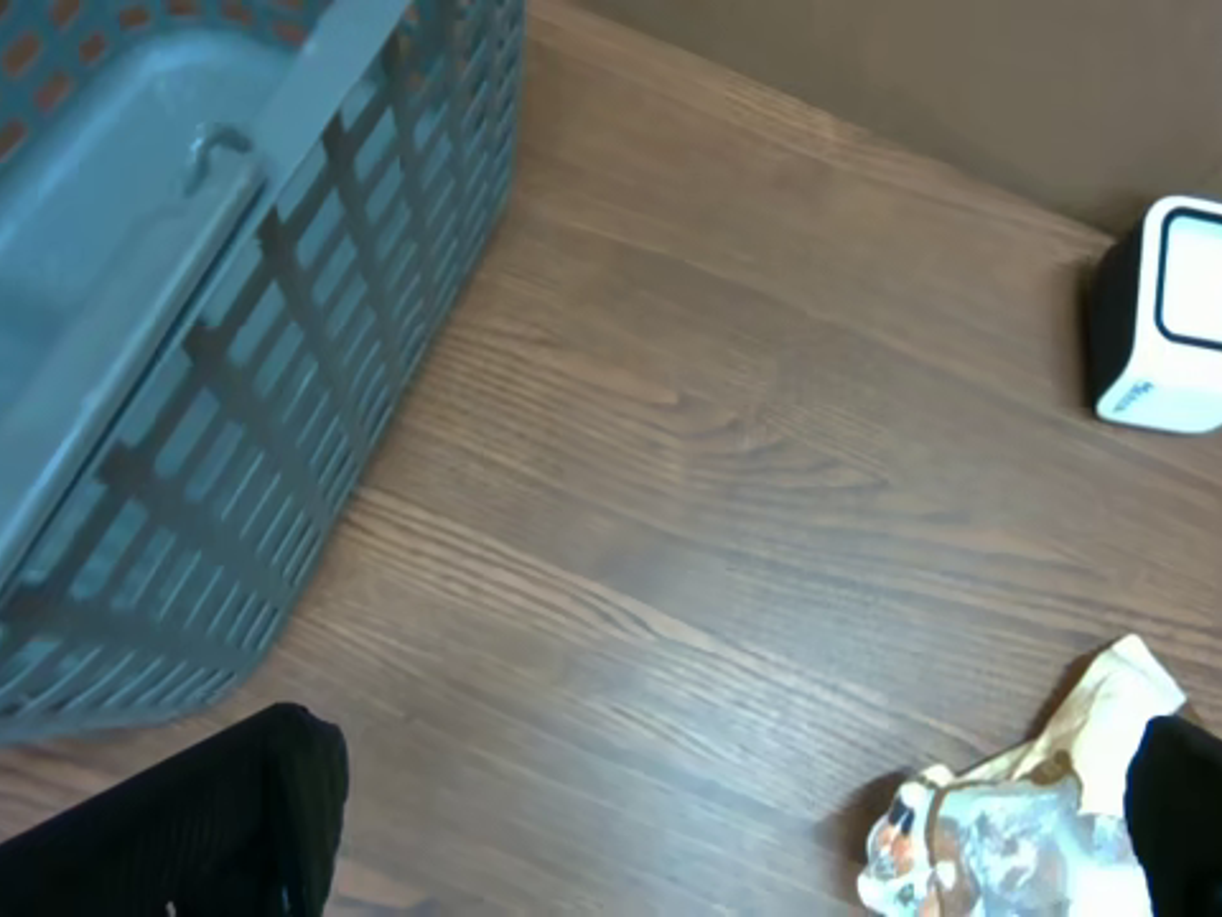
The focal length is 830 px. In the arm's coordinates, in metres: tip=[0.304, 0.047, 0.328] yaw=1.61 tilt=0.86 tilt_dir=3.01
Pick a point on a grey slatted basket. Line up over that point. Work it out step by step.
Grey slatted basket: pixel (118, 612)
Going straight down, the gripper lands at: (585, 786)
Offset right in the image: about -0.141 m
Offset up in the image: about 0.041 m
Image right, in the arm's axes = (cos(yaw), sin(yaw)) = (cos(1.61), sin(1.61)) = (-0.039, 0.999)
Image up, in the arm's axes = (-sin(yaw), cos(yaw)) = (-0.999, -0.039)
Move = offset right * image right + offset up * image up = -0.141 * (-0.039, 0.999) + 0.041 * (-0.999, -0.039) = (-0.035, -0.142) m
Goal = tip + move = (0.304, 0.047) + (-0.035, -0.142) = (0.269, -0.095) m
Distance to move = sqrt((-0.035)^2 + (-0.142)^2) = 0.146 m
Already lined up (within 0.02 m)? 0.146 >= 0.02, so no
